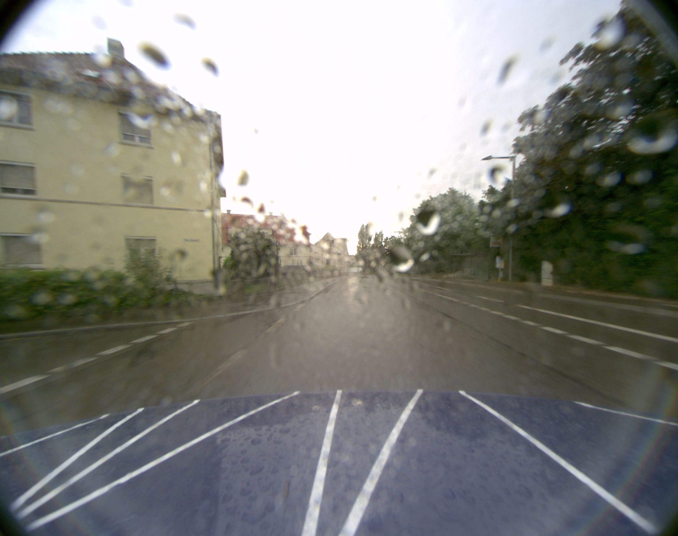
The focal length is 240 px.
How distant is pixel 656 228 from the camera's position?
23.4 ft

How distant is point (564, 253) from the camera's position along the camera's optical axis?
443 inches

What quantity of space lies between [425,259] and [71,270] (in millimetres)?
31543

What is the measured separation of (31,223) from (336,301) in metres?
12.9

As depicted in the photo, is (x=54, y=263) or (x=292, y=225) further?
(x=292, y=225)

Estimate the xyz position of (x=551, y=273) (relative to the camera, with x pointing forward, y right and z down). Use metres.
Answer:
(12.66, 11.24, 0.17)

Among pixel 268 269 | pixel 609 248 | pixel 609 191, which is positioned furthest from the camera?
pixel 268 269

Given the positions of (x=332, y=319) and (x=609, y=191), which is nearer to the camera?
(x=332, y=319)

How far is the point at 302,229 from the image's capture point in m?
42.3

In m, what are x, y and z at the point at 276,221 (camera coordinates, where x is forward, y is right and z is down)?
(40.46, -10.87, -8.38)

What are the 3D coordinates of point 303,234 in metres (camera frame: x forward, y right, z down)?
(41.04, -6.38, -6.14)

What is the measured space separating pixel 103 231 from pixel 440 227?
27942mm

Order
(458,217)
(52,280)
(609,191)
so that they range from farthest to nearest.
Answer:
1. (458,217)
2. (609,191)
3. (52,280)

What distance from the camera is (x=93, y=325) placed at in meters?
7.99

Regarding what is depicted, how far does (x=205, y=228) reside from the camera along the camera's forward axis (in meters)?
13.0

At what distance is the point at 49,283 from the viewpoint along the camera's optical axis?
7.39 m

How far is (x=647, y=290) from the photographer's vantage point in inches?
310

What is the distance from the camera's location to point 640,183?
9.60m

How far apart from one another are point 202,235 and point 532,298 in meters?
16.2

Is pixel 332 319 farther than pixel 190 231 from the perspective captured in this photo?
No

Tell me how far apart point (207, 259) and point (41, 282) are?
5486mm

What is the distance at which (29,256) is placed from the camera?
9.68 m

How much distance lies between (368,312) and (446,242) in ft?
70.3
